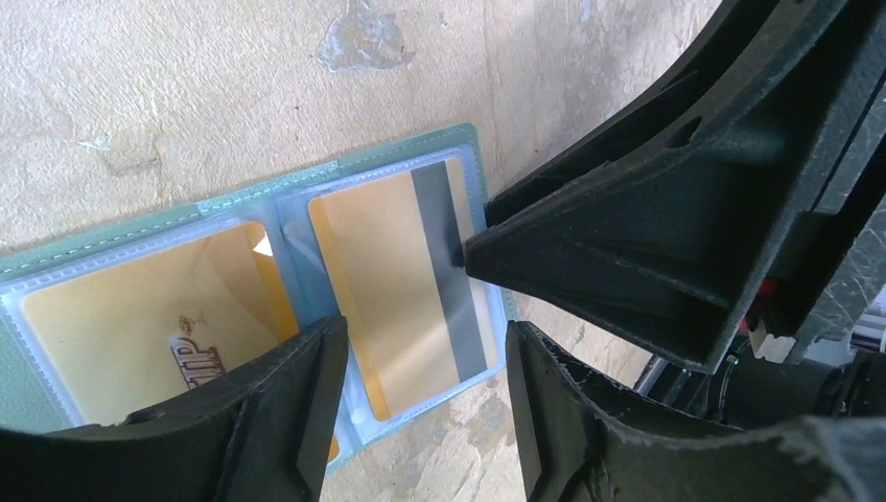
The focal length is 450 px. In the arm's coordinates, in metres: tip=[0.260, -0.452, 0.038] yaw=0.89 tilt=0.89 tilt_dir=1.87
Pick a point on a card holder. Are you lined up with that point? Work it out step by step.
Card holder: pixel (134, 319)
Going straight down, the gripper lands at: (394, 312)
Offset right in the picture ≈ -0.079 m
Offset up in the picture ≈ 0.010 m
Picture right, in the arm's axes = (cos(yaw), sin(yaw)) = (cos(0.89), sin(0.89)) = (0.629, 0.777)
Picture up, in the arm's axes = (-sin(yaw), cos(yaw)) = (-0.777, 0.629)
Move = offset right · picture right + offset up · picture up = -0.079 · (0.629, 0.777) + 0.010 · (-0.777, 0.629) = (-0.057, -0.055) m
New position = tip + move = (0.260, -0.452) + (-0.057, -0.055) = (0.203, -0.507) m
Distance to move = √((-0.057)² + (-0.055)²) = 0.079 m
Lined up (within 0.02 m)? 0.079 ≥ 0.02, so no
